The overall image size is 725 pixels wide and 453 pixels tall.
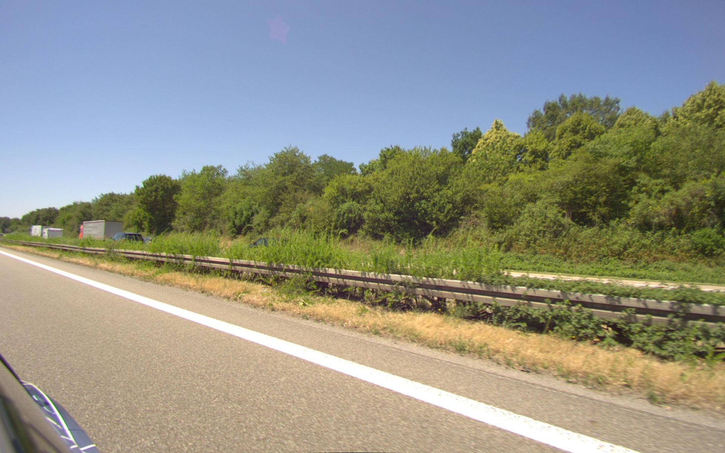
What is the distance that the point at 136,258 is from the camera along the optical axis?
1634 cm

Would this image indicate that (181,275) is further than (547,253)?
No

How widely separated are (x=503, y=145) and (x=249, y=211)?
33.8 metres

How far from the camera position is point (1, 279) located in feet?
39.9

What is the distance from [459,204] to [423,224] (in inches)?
161

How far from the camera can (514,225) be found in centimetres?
2749

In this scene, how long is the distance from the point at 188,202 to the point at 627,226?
190 feet

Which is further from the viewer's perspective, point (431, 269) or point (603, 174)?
point (603, 174)

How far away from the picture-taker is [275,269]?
30.9 ft

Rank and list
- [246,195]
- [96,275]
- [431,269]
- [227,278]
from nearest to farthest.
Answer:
[431,269] < [227,278] < [96,275] < [246,195]

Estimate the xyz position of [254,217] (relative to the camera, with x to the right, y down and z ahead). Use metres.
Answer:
(-14.19, -1.08, 52.32)

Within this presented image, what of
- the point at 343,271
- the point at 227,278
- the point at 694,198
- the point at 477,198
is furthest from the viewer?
the point at 477,198

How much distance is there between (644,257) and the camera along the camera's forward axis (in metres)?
21.6

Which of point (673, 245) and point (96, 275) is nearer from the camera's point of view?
point (96, 275)

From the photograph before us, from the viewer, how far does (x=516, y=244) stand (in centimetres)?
2731

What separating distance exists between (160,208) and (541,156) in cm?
6571

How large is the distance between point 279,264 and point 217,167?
209 feet

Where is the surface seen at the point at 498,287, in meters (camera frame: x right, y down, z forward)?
(2.08, 0.88, 5.55)

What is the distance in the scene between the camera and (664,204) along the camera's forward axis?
878 inches

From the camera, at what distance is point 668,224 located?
72.5 feet

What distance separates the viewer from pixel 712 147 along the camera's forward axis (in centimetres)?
2252

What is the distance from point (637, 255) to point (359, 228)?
23.8 meters

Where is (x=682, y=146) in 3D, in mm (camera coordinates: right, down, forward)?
(22262, -5213, 25723)
